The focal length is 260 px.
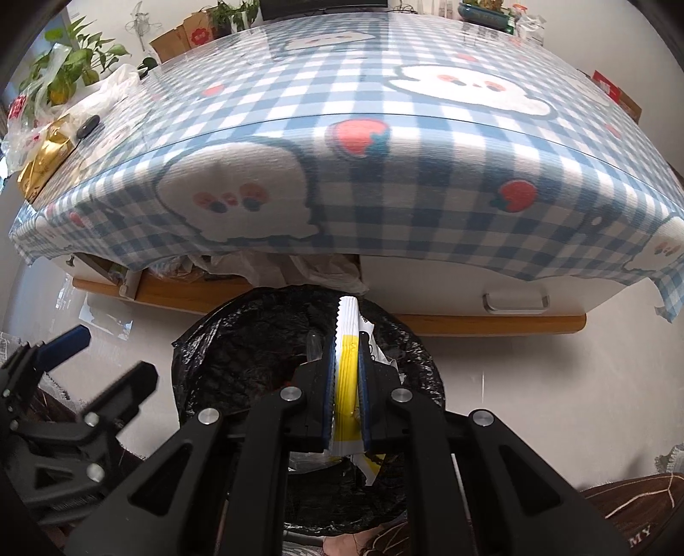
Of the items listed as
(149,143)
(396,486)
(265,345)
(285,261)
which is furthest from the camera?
(265,345)

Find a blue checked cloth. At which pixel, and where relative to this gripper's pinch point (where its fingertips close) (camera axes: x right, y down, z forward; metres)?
[384,180], offset (0.015, -0.080, -0.019)

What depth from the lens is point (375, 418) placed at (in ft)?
0.220

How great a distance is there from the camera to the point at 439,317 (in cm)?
35.6

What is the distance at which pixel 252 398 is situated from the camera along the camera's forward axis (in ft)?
1.157

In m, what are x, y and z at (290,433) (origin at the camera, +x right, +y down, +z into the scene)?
(-0.016, 0.043, 0.062)

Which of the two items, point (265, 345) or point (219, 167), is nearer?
point (219, 167)

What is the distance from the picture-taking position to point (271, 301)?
11.24 inches

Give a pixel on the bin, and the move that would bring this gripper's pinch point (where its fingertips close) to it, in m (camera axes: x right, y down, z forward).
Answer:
(205,355), offset (-0.162, 0.049, 0.126)

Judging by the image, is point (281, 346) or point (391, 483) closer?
point (391, 483)

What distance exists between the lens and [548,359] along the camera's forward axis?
1.489 feet

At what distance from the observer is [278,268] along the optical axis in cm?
31.7

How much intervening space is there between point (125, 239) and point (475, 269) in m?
0.338

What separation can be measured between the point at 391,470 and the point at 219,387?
0.225 m

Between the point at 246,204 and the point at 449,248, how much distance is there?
0.396 feet

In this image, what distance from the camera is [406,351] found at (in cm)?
25.5

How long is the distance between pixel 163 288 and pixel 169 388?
26.5 centimetres

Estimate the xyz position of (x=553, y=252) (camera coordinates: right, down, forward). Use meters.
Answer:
(0.134, -0.017, 0.134)

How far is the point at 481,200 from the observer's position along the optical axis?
11.1cm

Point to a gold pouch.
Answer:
(43, 162)
